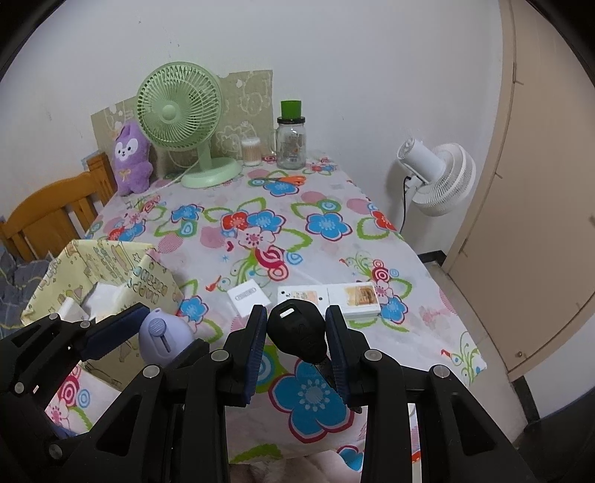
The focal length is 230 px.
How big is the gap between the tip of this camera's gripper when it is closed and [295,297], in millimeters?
138

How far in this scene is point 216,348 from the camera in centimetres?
23.5

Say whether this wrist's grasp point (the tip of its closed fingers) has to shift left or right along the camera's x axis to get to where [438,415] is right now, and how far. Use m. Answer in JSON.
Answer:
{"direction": "right", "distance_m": 0.042}

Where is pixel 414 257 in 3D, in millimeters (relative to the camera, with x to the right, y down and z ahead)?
(195, 4, 341)

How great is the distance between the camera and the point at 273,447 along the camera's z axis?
157 millimetres

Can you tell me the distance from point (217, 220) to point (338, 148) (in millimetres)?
520

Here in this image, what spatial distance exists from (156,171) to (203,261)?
0.501 m

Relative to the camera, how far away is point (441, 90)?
0.578 m

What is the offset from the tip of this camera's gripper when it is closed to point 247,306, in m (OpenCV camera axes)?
(-0.055, 0.022, 0.121)

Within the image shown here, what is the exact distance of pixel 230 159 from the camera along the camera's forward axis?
0.605 meters

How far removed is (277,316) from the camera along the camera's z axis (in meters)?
0.119

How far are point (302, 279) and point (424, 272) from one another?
0.191 meters

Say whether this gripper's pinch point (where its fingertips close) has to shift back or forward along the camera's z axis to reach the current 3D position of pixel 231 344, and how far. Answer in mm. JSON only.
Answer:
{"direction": "back", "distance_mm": 42}

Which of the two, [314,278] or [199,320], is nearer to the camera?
[199,320]

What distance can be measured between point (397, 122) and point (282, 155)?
0.472 metres

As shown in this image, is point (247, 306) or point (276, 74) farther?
point (276, 74)

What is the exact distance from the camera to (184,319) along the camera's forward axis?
26.1 centimetres

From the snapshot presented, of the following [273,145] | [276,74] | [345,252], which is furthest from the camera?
[273,145]

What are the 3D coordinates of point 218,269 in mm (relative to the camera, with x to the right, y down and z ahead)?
(-113, 21, 324)

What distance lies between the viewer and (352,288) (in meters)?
0.272

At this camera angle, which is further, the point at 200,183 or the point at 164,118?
the point at 200,183

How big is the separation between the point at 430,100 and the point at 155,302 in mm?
1007

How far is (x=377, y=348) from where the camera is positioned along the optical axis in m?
0.230

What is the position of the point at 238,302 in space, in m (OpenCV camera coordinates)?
(-0.066, 0.055, 0.253)

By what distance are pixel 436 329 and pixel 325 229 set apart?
241mm

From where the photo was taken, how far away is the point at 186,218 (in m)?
0.423

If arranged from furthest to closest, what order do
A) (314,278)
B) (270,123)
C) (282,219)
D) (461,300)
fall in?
(461,300), (270,123), (282,219), (314,278)
